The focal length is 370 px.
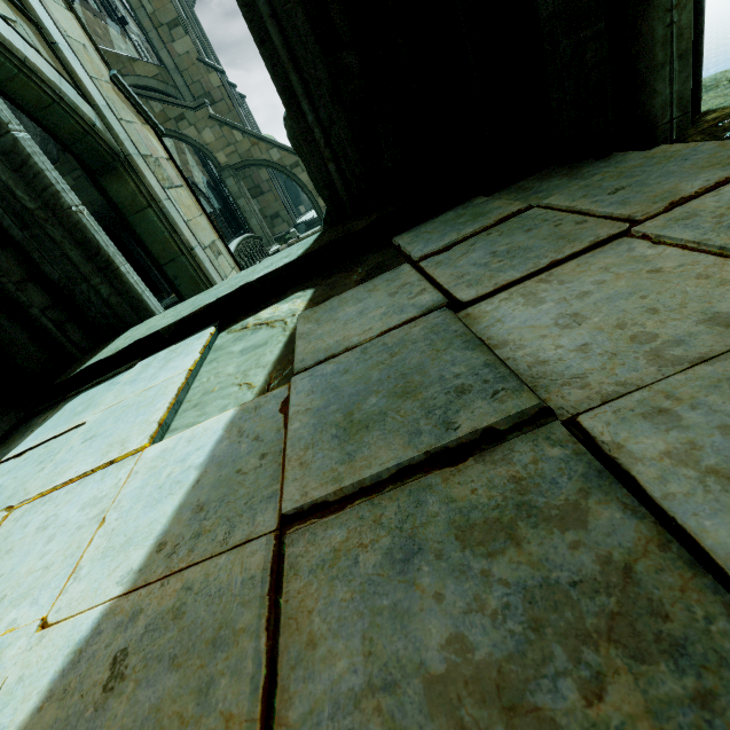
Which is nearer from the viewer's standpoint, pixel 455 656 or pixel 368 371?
pixel 455 656

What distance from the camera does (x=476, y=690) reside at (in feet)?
1.94

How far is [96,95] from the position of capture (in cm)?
626

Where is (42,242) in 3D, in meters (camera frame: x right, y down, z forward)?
(-3.19, -1.22, 3.62)

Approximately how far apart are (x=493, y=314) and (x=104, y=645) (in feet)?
5.19

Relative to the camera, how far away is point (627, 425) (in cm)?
83

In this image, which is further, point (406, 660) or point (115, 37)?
point (115, 37)

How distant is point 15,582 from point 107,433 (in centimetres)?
91

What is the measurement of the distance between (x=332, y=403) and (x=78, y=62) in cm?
851

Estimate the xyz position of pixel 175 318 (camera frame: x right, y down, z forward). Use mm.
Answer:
(-1752, -438, 3397)

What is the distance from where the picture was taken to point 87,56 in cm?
676

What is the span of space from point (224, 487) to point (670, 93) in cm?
330

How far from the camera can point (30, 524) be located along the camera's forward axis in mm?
1676

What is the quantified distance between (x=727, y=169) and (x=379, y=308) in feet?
5.28

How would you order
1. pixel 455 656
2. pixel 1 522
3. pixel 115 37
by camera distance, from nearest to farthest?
pixel 455 656, pixel 1 522, pixel 115 37

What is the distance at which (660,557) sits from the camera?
2.07 ft

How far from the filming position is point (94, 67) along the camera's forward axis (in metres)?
6.85

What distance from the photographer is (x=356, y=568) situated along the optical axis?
33.1 inches

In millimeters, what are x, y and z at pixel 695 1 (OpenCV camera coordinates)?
(1960, -2159, 2175)

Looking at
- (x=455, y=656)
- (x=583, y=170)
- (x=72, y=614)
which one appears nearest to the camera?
(x=455, y=656)

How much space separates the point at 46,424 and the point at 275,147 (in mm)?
20889

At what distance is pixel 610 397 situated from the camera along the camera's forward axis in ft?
3.07

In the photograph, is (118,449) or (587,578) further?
(118,449)
